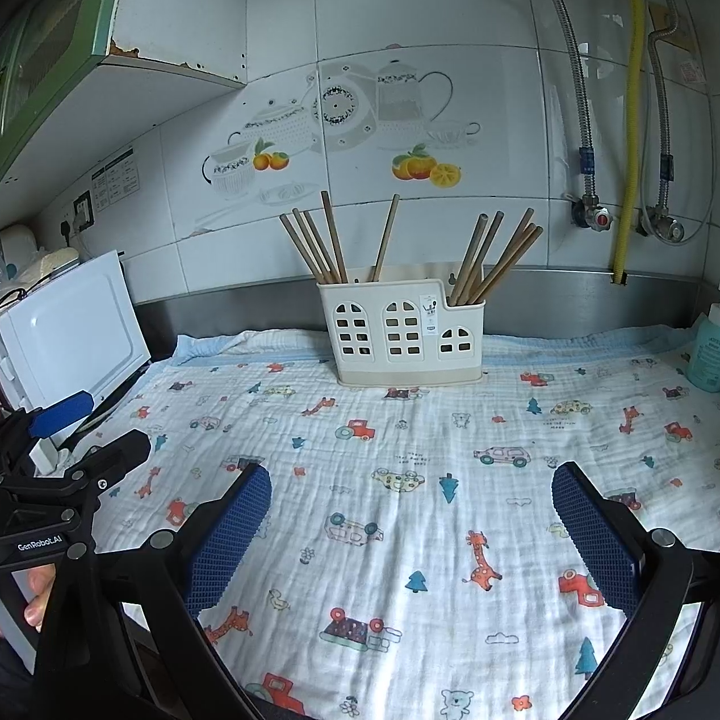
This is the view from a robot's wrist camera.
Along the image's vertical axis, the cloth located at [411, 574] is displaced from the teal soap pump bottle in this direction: down.
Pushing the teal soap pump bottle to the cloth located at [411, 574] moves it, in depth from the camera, closer
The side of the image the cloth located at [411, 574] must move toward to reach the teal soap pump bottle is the right.
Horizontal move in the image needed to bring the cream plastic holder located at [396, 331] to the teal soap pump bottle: right.
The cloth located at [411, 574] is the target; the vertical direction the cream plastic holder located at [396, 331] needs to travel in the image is down.
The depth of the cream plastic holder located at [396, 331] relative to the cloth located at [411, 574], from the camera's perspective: farther.
